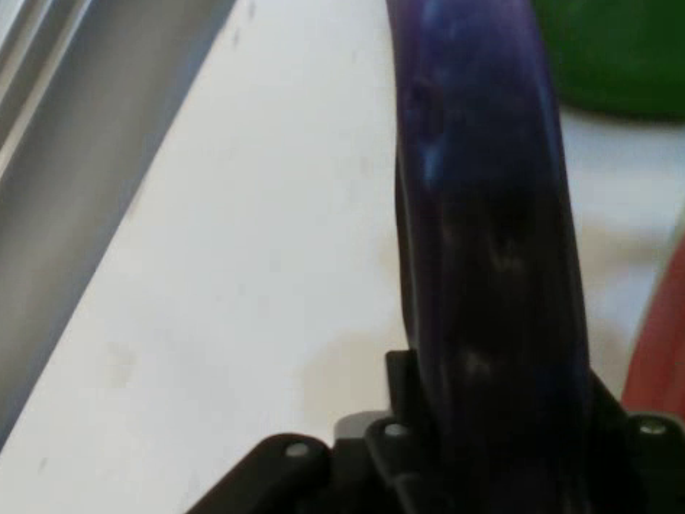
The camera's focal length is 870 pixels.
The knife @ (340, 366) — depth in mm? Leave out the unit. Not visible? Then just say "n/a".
n/a

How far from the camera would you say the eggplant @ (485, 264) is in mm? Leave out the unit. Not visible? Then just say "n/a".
151

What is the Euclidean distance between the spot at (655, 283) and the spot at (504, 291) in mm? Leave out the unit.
231

